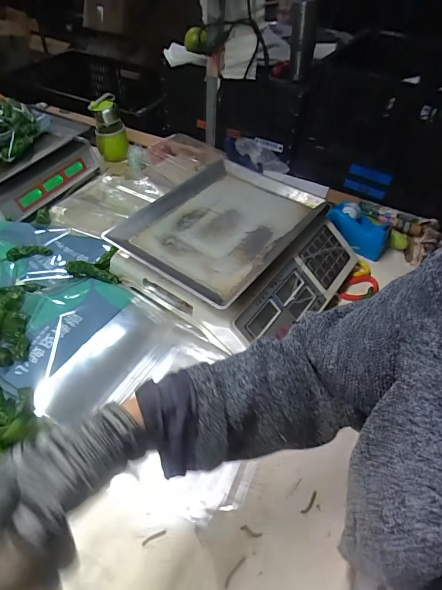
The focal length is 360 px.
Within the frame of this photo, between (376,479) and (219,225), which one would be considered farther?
(219,225)

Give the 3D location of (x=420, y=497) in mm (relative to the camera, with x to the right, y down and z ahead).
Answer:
(107, 108, 195)

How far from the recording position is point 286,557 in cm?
43.4

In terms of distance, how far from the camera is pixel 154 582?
0.411 m

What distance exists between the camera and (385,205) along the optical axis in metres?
0.885

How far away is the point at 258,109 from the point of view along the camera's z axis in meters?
0.904

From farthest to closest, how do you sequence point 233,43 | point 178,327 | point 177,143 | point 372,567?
point 177,143 → point 233,43 → point 178,327 → point 372,567

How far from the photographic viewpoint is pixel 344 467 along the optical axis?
0.490m

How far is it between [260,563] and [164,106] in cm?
103.3

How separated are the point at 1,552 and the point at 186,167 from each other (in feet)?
2.717

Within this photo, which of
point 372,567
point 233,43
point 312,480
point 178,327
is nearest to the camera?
point 372,567

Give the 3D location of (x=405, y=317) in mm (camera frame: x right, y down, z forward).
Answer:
(132, 16, 260)

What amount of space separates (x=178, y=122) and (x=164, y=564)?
100.9 centimetres

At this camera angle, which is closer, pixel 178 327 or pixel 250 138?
pixel 178 327

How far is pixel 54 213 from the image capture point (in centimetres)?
82.8

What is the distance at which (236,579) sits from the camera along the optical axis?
1.371 feet

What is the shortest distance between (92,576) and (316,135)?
945 millimetres

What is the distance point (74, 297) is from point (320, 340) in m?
0.445

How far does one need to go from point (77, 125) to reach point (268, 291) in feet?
2.102

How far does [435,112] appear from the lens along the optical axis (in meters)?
0.868

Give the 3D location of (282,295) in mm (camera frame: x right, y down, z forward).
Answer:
(103, 0, 610)

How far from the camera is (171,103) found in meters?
0.989

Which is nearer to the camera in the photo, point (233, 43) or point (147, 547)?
point (147, 547)
